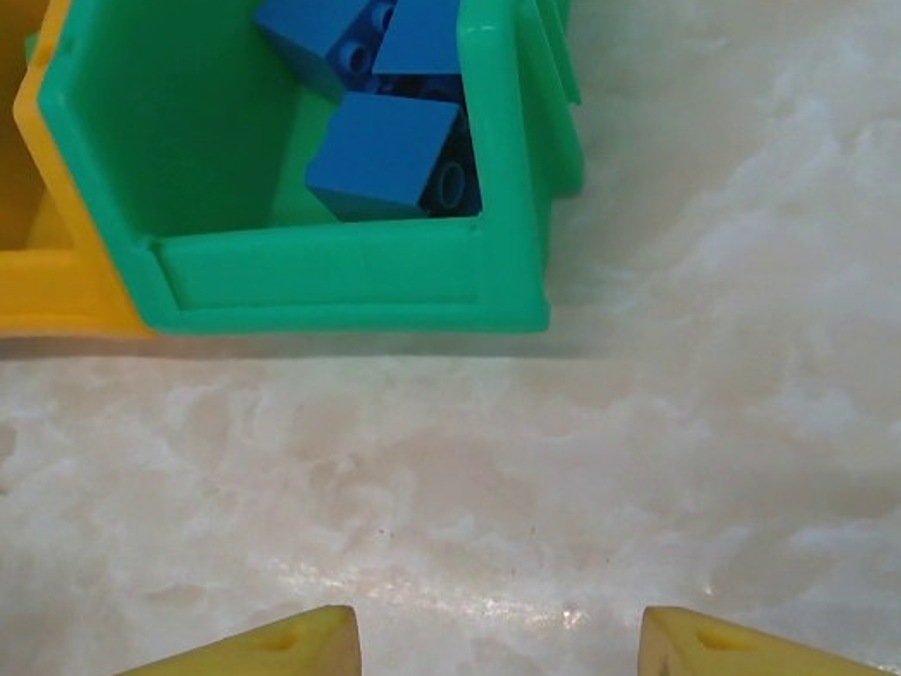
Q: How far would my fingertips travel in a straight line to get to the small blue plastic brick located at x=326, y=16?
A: 19.6 cm
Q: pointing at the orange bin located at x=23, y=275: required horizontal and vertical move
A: Left 14.6 cm / up 1.3 cm
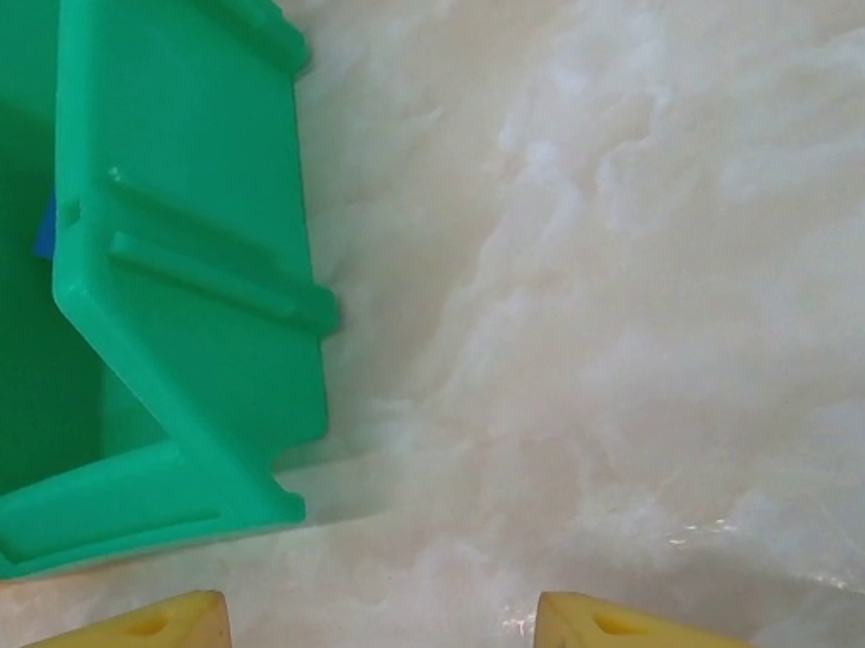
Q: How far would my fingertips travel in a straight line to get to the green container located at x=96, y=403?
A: 17.8 cm
